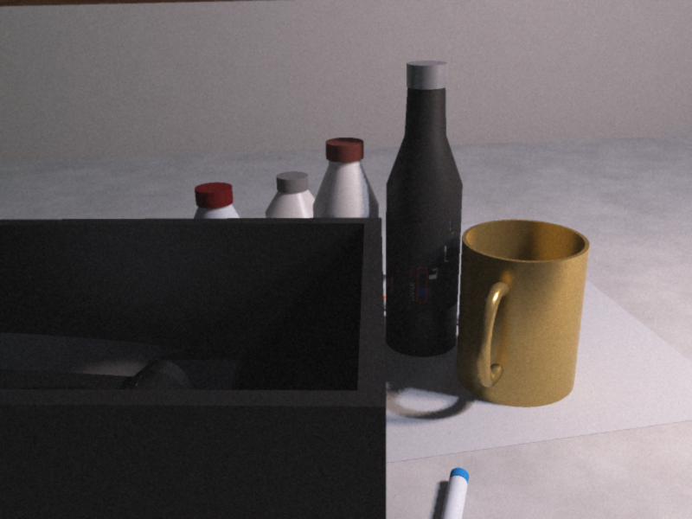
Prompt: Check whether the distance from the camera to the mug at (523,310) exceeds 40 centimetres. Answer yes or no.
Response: yes

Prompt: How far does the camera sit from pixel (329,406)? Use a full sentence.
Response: Pixel (329,406) sits 32.5 centimetres from the camera.

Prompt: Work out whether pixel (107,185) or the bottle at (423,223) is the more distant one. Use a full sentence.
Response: Of pixel (107,185) and the bottle at (423,223), the one sitting further away is pixel (107,185).

